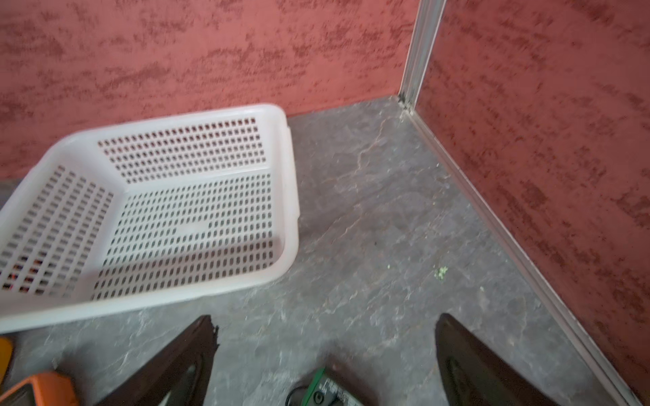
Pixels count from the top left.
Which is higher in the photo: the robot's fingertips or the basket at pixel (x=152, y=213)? The basket at pixel (x=152, y=213) is higher in the photo.
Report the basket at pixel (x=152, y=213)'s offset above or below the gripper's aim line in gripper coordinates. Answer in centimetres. The gripper should go 10.3 centimetres down.
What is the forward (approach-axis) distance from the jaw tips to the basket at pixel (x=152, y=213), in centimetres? 26.7 centimetres ahead.
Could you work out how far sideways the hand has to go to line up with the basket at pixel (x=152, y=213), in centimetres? About 28.5 centimetres left.
